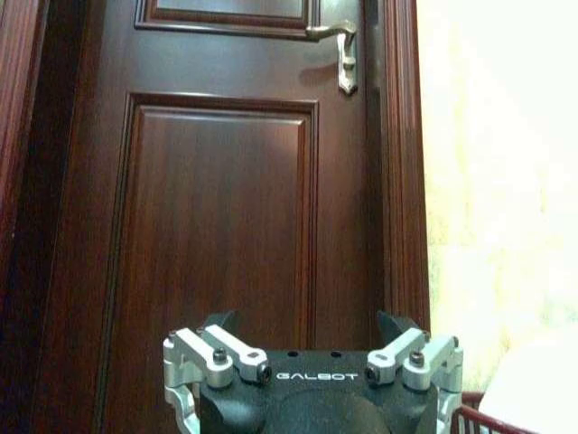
1. Quick check: how far is the surface at (x=69, y=122) from the surface at (x=308, y=149) (cm)? Round it.
53cm
2. how far away is the surface at (x=330, y=221) from the surface at (x=219, y=283)
[cm] Round it.
26cm
3. Give the depth of the surface at (x=219, y=283) relative to the camera. [cm] Round it.
62cm
4. What's the depth to the surface at (x=389, y=170) (cm)? Round it.
56cm
